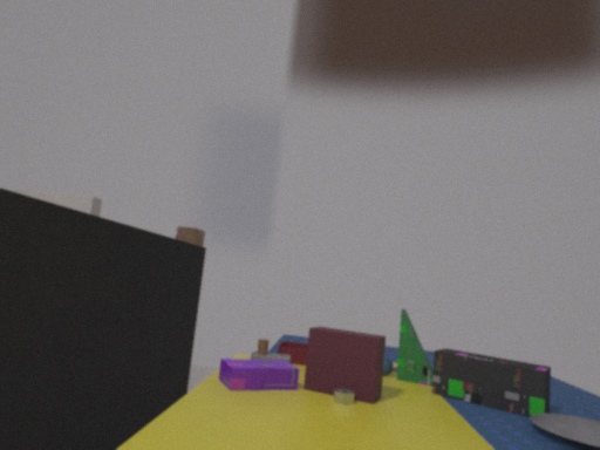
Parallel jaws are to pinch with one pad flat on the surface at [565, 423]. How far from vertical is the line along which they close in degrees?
15
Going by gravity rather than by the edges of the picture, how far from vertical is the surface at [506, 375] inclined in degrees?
0
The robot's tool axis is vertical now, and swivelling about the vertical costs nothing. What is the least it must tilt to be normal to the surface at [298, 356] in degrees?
90
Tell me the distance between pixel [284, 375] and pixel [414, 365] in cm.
33
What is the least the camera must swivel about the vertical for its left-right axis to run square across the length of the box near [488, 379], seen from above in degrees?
52
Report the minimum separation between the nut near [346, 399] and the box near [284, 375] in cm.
7
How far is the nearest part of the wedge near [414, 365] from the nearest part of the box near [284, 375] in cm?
27
